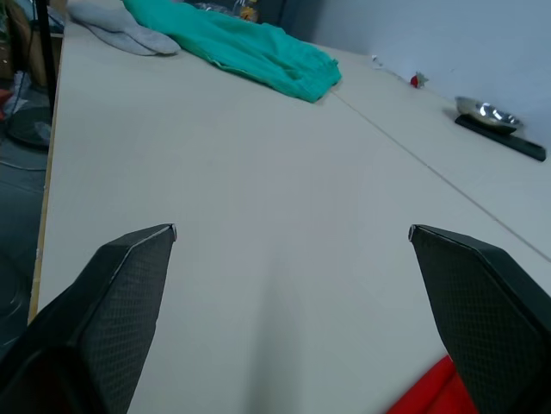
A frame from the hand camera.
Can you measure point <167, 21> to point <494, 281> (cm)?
57.9
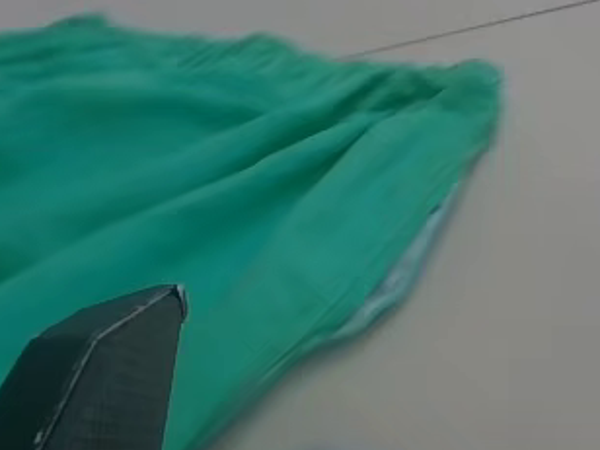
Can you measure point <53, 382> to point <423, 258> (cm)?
20.1
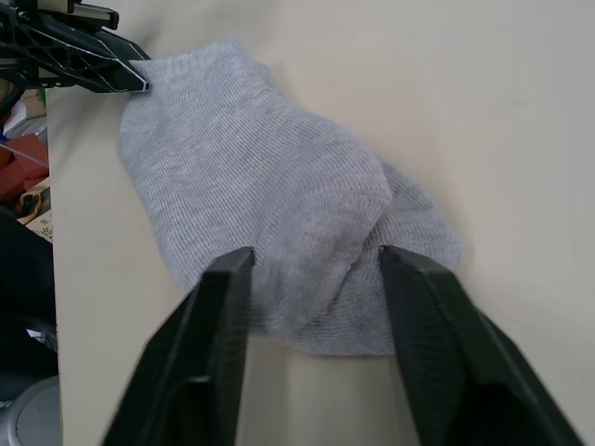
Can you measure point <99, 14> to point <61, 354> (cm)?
18.7
